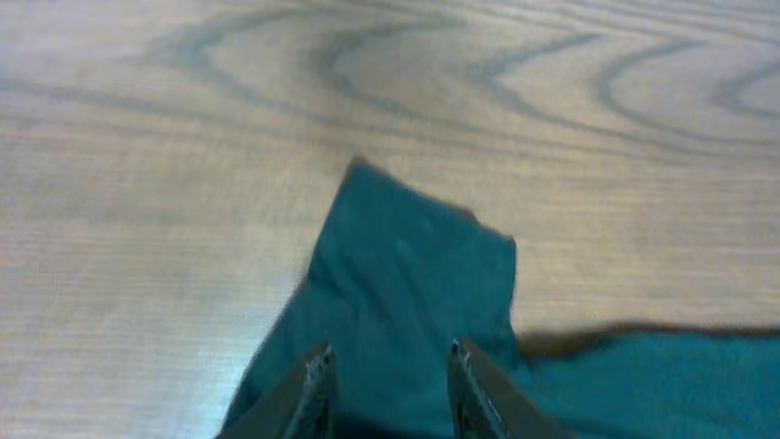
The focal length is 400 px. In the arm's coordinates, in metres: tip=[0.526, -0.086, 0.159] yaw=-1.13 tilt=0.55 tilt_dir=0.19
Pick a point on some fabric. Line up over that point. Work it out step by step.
Fabric: at (407, 287)
Going straight down, the gripper lands at: (351, 289)
Error right in the picture ≈ 0.037 m
Error up in the picture ≈ 0.001 m
Picture right, in the arm's axes = (cos(yaw), sin(yaw)) = (cos(-1.13), sin(-1.13)) = (0.427, -0.904)
Picture up, in the arm's axes = (-sin(yaw), cos(yaw)) = (0.904, 0.427)
Move = error right × picture right + error up × picture up = 0.037 × (0.427, -0.904) + 0.001 × (0.904, 0.427) = (0.017, -0.033) m
Target = tip + move = (0.526, -0.086) + (0.017, -0.033) = (0.543, -0.119) m
Distance to move = √(0.017² + (-0.033)²) = 0.037 m
Already lined up (within 0.02 m)? 0.037 ≥ 0.02, so no
